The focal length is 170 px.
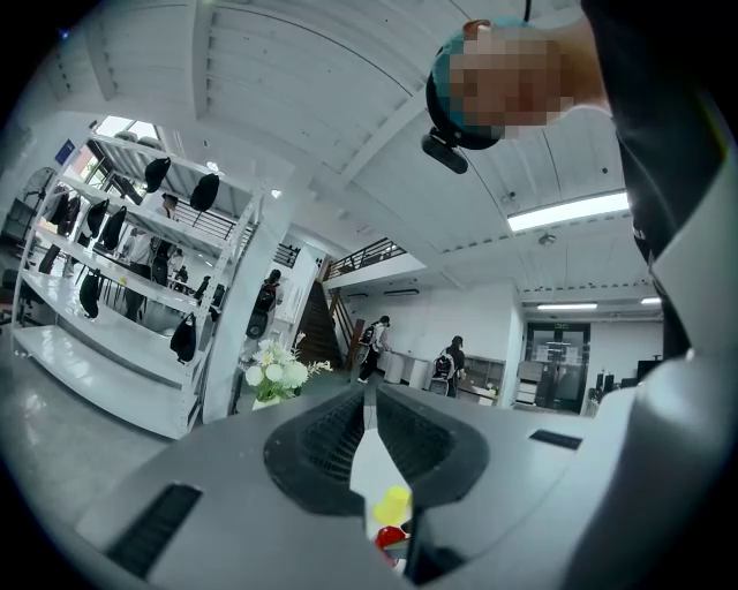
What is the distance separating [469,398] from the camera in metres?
2.577

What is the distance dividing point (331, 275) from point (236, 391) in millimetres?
4983

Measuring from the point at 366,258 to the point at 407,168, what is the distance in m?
3.249

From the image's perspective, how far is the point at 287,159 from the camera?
1474 mm

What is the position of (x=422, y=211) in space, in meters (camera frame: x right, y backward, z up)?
(0.727, -2.084, 1.149)

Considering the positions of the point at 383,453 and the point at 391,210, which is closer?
the point at 383,453

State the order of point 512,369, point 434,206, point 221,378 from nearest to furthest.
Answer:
point 221,378
point 434,206
point 512,369

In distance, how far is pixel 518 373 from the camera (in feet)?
7.539

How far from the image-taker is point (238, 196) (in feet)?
3.258

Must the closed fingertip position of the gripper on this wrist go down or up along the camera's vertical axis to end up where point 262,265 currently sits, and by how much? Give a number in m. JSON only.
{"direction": "up", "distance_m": 0.347}

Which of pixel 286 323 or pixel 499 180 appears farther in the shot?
pixel 286 323

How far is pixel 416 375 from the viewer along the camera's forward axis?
3294 millimetres

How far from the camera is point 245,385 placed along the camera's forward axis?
3.880ft

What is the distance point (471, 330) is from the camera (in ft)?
10.133

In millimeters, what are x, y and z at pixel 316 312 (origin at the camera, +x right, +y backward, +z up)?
(-1352, -4545, -374)

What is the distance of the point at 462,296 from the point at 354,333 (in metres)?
2.605

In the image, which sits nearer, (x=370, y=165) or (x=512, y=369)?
(x=370, y=165)

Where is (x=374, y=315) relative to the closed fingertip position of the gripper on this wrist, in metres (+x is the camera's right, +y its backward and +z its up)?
(0.200, -4.984, -0.427)

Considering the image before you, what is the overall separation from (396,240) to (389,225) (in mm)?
228

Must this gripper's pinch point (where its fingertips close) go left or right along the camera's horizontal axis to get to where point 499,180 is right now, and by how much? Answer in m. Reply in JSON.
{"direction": "right", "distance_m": 1.309}

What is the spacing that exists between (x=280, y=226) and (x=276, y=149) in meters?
0.942

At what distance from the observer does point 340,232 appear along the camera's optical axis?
4996 mm

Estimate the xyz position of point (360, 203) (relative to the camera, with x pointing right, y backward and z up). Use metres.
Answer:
(-0.083, -1.994, 1.186)

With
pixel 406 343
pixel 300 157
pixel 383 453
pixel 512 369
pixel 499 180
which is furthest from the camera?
pixel 406 343

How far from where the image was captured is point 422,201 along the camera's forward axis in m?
1.914

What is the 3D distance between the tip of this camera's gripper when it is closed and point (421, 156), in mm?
1961

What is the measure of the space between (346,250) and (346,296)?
1.508 meters
